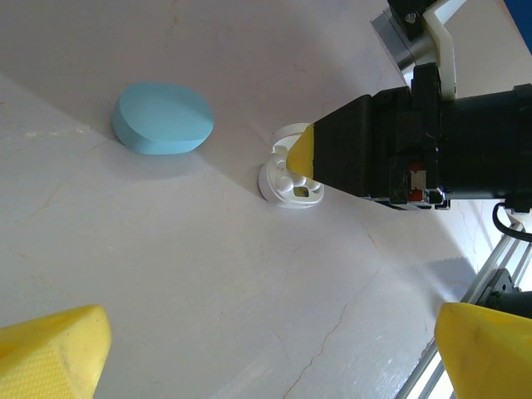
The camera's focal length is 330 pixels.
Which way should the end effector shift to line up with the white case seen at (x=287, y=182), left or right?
right
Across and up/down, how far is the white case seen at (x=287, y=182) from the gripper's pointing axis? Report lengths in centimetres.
right by 1.3, down by 2.2
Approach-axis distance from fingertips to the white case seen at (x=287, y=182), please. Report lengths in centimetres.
15.6
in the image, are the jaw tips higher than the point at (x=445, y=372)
yes
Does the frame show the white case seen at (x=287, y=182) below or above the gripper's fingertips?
above
